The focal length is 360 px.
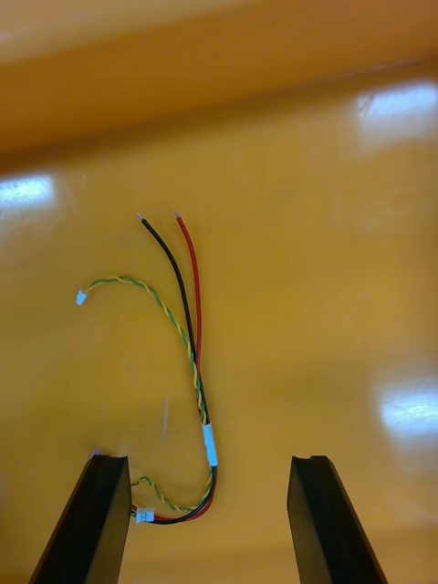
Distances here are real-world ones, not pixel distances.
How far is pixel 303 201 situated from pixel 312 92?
0.04 meters

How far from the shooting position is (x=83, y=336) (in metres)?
0.17

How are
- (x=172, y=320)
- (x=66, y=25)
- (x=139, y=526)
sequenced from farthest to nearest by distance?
1. (x=139, y=526)
2. (x=172, y=320)
3. (x=66, y=25)

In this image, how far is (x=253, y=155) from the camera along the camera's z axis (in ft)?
0.47

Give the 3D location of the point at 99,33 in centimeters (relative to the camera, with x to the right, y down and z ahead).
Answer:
(-2.5, -5.7, 7.9)

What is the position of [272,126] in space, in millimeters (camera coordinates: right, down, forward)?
(24, -64, 139)

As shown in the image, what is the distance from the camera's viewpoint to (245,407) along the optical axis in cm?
17.5

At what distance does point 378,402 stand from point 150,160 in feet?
0.50

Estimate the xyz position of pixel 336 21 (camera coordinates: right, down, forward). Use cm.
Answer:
(3.3, -7.1, 9.4)

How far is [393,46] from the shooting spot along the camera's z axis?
0.379ft

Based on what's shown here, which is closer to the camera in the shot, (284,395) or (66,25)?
(66,25)

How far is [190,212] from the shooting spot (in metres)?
0.15

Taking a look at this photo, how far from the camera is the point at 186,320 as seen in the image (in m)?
0.16

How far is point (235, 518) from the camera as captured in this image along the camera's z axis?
19.4 centimetres

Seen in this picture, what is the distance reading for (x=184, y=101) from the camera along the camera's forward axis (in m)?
0.13

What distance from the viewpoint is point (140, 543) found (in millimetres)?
201

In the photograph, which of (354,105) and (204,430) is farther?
(204,430)

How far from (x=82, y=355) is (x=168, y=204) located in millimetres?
81

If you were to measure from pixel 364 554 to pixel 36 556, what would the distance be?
0.700 feet

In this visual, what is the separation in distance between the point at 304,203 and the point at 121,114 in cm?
7.7

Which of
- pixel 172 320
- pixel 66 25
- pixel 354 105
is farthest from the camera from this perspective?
pixel 172 320

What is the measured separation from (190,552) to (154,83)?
0.23 m

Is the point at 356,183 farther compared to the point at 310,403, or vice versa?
the point at 310,403
